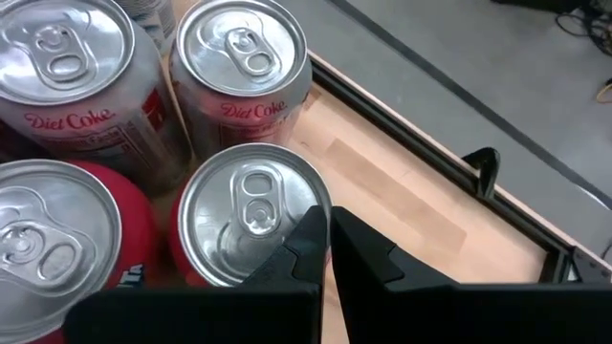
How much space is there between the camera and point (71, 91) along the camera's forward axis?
112 millimetres

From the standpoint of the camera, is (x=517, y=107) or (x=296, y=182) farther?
(x=517, y=107)

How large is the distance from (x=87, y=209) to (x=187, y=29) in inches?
3.21

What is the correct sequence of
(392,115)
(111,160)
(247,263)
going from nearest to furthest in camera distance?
(247,263) < (111,160) < (392,115)

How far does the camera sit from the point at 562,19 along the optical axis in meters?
1.946

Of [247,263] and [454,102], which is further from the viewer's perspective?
[454,102]

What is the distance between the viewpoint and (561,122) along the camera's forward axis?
1650 mm

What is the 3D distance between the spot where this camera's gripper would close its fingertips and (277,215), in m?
0.020

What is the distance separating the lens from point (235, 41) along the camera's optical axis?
132 mm

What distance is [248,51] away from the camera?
0.434 ft

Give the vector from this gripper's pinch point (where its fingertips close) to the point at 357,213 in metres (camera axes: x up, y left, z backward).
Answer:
(-0.038, -0.057, -0.291)

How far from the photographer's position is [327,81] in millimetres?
446

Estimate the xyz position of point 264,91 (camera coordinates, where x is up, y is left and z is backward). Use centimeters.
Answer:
(3.2, 1.7, -12.9)

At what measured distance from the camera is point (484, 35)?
1754 millimetres

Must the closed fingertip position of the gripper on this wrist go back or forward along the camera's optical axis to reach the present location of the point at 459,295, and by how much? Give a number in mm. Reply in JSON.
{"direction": "back", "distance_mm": 73}

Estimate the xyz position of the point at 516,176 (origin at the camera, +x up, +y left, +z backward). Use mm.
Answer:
(-34, -1017, -1479)

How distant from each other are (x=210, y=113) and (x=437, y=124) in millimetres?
1531

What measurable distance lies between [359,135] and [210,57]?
1.087 ft

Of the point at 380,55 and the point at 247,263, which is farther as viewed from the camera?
the point at 380,55

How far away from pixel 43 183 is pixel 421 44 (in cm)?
182.2

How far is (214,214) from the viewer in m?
0.111

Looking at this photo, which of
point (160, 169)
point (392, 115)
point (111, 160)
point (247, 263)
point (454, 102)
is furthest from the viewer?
point (454, 102)

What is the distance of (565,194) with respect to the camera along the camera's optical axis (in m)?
1.496

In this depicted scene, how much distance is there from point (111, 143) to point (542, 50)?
234.4 cm

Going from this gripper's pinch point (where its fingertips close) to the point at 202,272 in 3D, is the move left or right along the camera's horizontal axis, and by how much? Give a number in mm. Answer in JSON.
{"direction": "left", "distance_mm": 44}

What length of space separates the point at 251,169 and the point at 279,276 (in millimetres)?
61

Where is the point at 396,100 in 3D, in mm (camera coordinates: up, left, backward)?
(328, -440, -1490)
